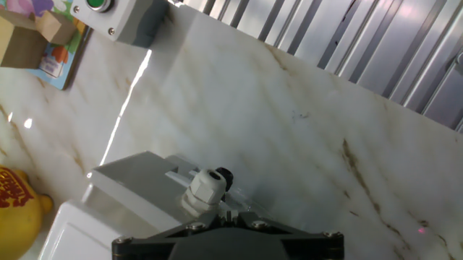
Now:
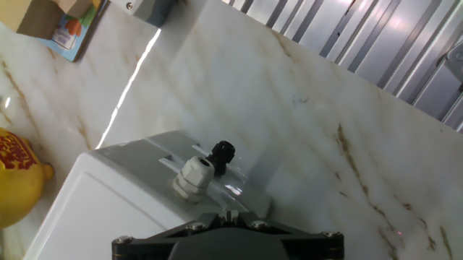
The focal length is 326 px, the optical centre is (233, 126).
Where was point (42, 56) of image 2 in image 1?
[31, 86]
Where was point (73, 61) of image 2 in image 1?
[62, 89]
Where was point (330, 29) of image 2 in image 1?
[328, 37]
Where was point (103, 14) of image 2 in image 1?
[89, 39]
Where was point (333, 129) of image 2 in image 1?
[338, 145]
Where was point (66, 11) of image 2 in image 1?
[50, 40]
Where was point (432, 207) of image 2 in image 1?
[451, 223]
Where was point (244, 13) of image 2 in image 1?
[235, 27]
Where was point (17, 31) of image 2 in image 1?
[2, 64]
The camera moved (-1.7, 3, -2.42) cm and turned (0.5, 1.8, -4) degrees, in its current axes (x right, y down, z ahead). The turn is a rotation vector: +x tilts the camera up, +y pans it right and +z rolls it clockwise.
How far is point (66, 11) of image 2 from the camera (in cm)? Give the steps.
Match in image 1: (50, 40)
Lens distortion: small
Corrected for the turn = (50, 40) rotated by (-0.5, -1.8, 4) degrees = (43, 28)
Parallax in x = 43 - 66 = -23 px
Pixels from centre = 43 - 233 = -190 px
Depth = (focal length × move right - pixels from centre × move ahead) / parallax = (326 × (-1.7) - (-190) × (-2.42)) / (-23) = (-554.2 - 459.8) / (-23) = -1014 / (-23) = 44.1 cm
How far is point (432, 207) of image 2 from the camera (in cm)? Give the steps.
Match in image 1: (451, 223)
Lens distortion: small
Corrected for the turn = (451, 223) rotated by (-0.5, -1.8, 4) degrees = (430, 239)
Parallax in y = 239 - 207 = 32 px
Pixels from centre = 239 - 126 = 113 px
Depth = (focal length × move down - pixels from centre × move ahead) / parallax = (326 × 3 - 113 × (-2.42)) / 32 = (978 - (-273.46)) / 32 = 1251.46 / 32 = 39.1 cm
